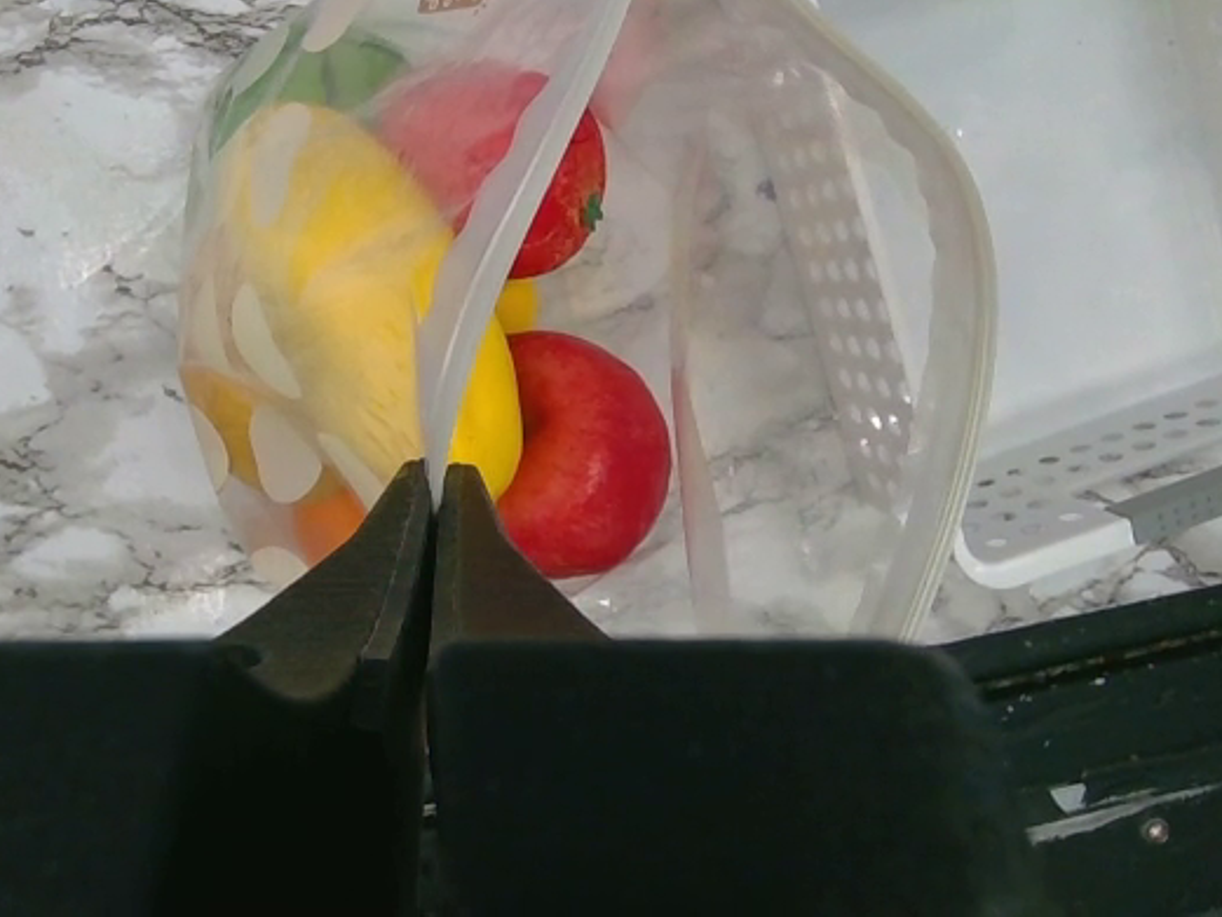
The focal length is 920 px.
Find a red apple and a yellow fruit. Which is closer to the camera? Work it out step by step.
Red apple: at (589, 453), depth ≈ 25.3 cm
Yellow fruit: at (341, 296), depth ≈ 21.5 cm
Compare the depths: 21.5 < 25.3
Answer: yellow fruit
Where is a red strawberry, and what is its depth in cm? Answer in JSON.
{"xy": [564, 209], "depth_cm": 25.6}
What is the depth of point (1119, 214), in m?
0.393
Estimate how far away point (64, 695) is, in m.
0.032
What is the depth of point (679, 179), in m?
0.376
